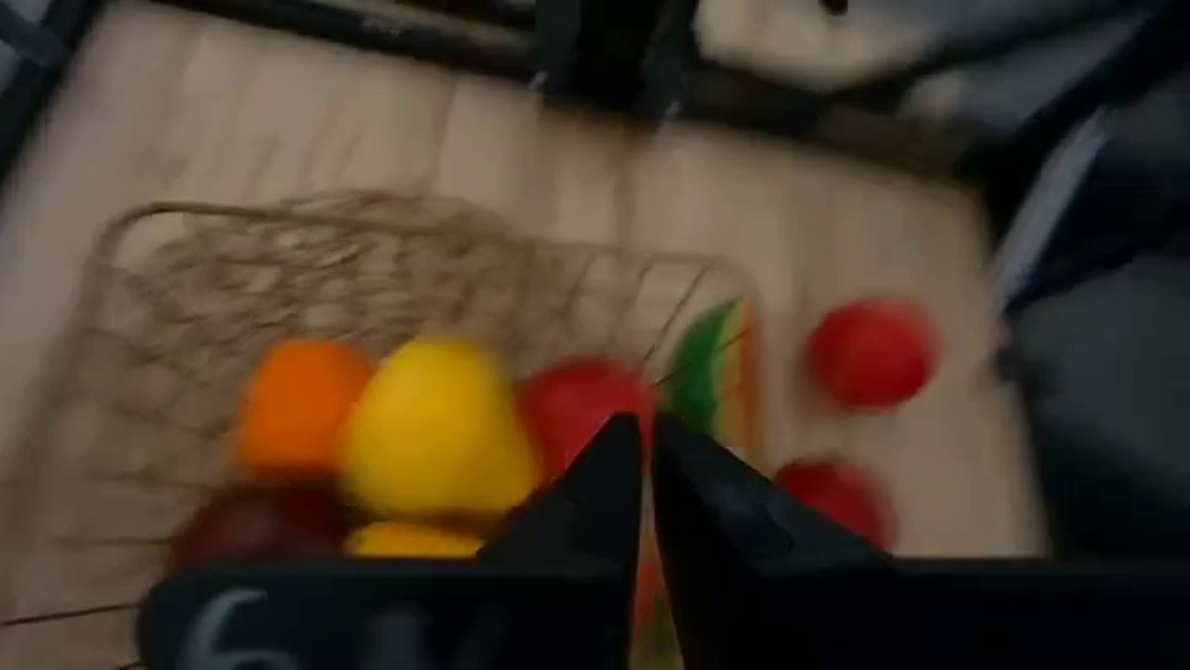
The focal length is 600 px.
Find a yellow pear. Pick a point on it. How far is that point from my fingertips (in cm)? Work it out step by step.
Where the fingertips would meet: pixel (654, 445), depth ≈ 11.0 cm
Yellow pear: pixel (439, 456), depth ≈ 24.5 cm
Ahead = object depth - fingertip depth = 24.5 - 11.0 = 13.5 cm
Right of the fingertips ≈ -7.5 cm
Down from the fingertips ≈ 2.8 cm
Total distance = √(ahead² + right² + down²) = √(13.5² + (-7.5)² + 2.8²) = 15.7 cm
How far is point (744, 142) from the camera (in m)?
0.51
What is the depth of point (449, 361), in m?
0.25
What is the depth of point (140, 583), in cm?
30.3
